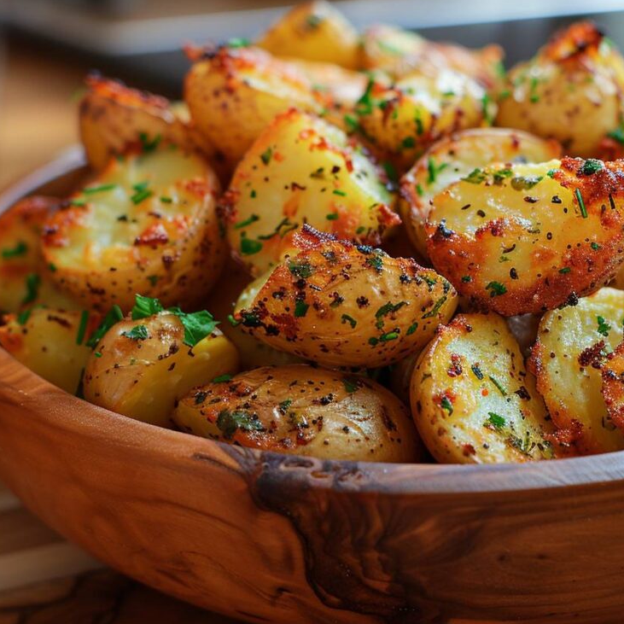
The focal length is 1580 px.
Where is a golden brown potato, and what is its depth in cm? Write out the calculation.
Position in the image: (304, 415)
Edge pixels: (179, 402), (416, 433)
Size in the image = √((416 − 179)² + (433 − 402)²) = 239 px
True size ≈ 5.5 cm
Depth = focal length × true size ÷ size in the image = 1580 × 5.5 ÷ 239 = 36.4 cm
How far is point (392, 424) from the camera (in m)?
0.368
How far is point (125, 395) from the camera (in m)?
0.373
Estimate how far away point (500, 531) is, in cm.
33.3
